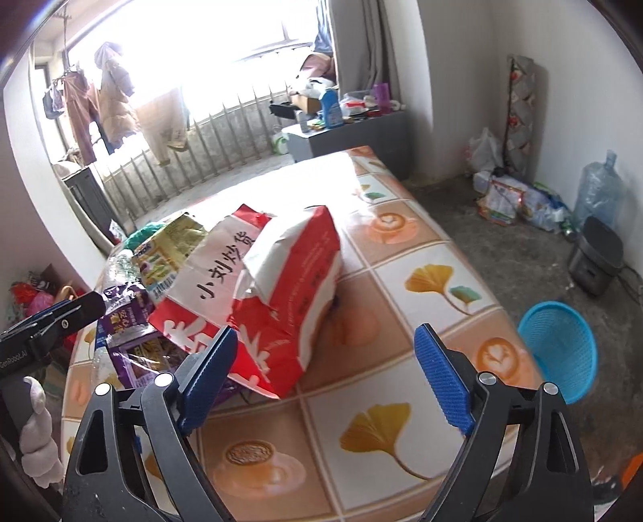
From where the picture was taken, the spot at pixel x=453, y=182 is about 121.2 centimetres away.
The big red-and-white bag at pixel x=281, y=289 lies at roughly 15.1 centimetres from the camera.
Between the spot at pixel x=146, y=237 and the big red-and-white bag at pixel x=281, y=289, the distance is 34.7 centimetres.
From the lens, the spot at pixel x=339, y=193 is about 37.7 centimetres away.
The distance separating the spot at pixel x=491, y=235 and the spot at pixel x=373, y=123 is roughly 73.9 centimetres.
